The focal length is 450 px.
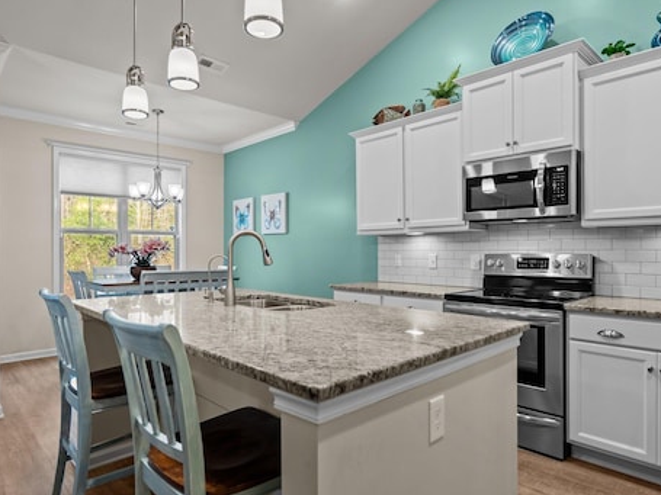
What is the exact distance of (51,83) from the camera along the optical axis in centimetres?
419

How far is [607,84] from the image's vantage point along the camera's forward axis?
8.29ft

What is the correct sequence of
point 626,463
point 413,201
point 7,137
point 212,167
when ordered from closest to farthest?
point 626,463, point 413,201, point 7,137, point 212,167

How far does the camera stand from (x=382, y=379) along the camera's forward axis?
3.43 ft

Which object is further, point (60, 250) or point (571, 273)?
point (60, 250)

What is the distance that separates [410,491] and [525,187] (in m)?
2.20

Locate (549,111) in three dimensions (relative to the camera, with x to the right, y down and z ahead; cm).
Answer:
(132, -82, 270)

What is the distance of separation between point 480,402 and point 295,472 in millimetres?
727

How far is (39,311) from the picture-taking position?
16.3 feet

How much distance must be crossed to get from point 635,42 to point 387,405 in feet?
9.38

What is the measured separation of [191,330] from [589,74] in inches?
101

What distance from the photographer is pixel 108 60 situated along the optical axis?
145 inches

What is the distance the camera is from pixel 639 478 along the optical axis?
2309 millimetres

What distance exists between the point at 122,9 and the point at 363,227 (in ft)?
8.09

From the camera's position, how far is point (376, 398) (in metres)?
1.08

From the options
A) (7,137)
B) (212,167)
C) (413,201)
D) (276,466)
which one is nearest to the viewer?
(276,466)

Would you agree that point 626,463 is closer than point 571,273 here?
Yes

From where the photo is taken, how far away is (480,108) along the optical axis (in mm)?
3043

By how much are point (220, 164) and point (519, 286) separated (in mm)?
4795

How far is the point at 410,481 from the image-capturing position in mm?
1187

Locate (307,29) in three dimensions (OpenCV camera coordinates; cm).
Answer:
(-19, -181, 376)

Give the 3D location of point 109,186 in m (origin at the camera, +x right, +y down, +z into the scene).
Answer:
(-2.76, -0.76, 5.66)

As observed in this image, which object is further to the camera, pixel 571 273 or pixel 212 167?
pixel 212 167
